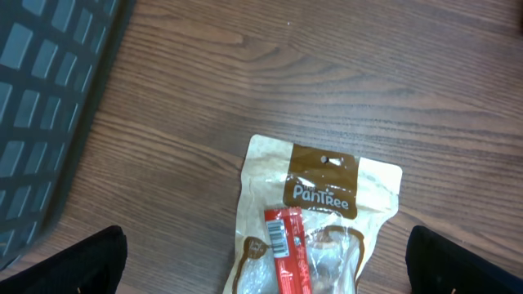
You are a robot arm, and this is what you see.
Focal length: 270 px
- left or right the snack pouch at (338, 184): right
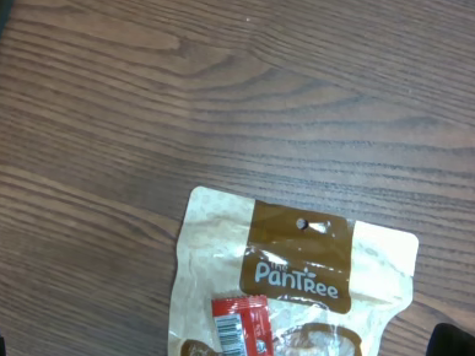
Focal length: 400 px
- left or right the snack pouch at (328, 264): right
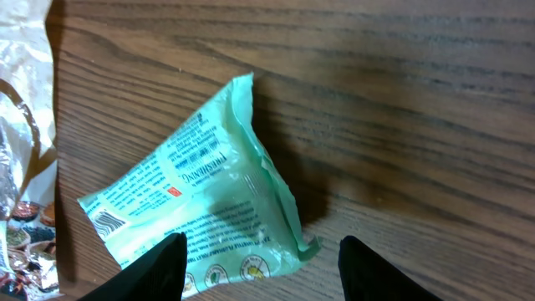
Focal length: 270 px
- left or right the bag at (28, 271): left
